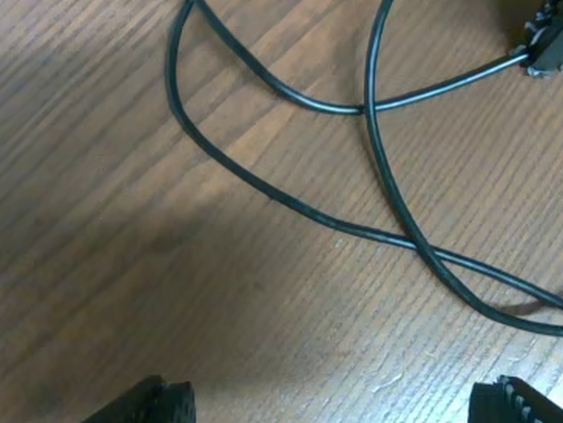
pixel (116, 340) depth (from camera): 0.21 meters.
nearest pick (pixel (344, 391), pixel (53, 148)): Pixel (344, 391).
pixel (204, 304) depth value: 0.21 meters.
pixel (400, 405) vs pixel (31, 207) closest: Pixel (400, 405).
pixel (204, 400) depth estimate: 0.20 meters.
